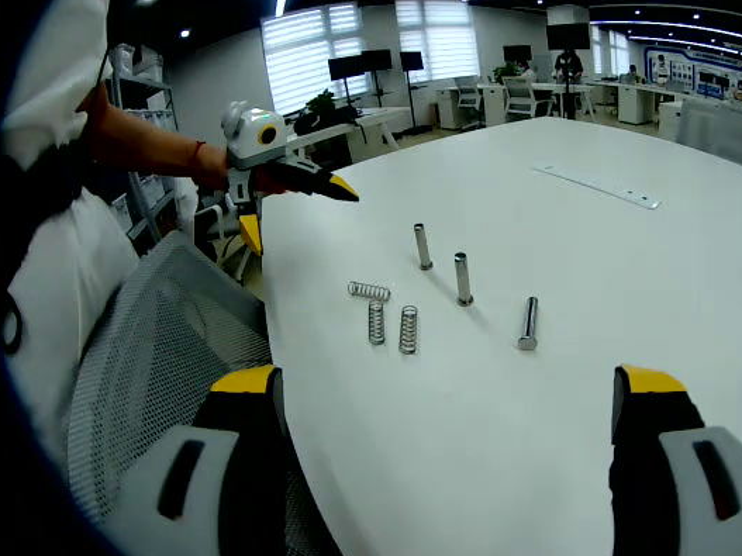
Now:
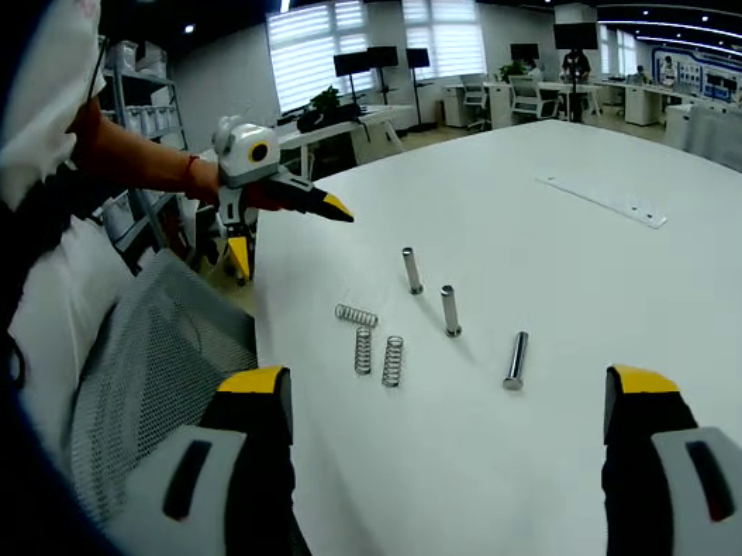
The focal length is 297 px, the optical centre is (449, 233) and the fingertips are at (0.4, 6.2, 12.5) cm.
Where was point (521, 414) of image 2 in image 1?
[534, 376]
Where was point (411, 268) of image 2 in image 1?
[422, 244]
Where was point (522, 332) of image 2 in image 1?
[532, 297]
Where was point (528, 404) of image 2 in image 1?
[541, 365]
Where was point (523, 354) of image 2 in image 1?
[534, 317]
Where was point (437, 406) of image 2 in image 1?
[453, 369]
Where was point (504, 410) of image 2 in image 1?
[518, 371]
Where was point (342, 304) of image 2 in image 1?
[354, 281]
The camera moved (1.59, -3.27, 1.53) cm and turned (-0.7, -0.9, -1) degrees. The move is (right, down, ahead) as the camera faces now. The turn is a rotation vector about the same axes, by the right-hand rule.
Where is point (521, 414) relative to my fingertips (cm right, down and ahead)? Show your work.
Match in image 1: (534, 376)
Lens distortion: too large to triangulate
Depth ≈ 20.4 cm
Right of the camera ≈ 5.9 cm
Down from the camera ≈ 14.8 cm
From the fingertips = (right, down, depth) − fingertips = (5.9, 14.8, 20.4) − (0.4, 6.2, 12.5) = (5.5, 8.6, 7.9) cm
Between the fingers? no
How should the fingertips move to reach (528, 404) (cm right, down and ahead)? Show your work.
Match in image 1: (541, 365)
Lens distortion: too large to triangulate
Depth ≈ 21.1 cm
Right of the camera ≈ 6.6 cm
Down from the camera ≈ 14.3 cm
From the fingertips = (right, down, depth) − fingertips = (6.6, 14.3, 21.1) − (0.4, 6.2, 12.5) = (6.2, 8.1, 8.6) cm
Between the fingers? no
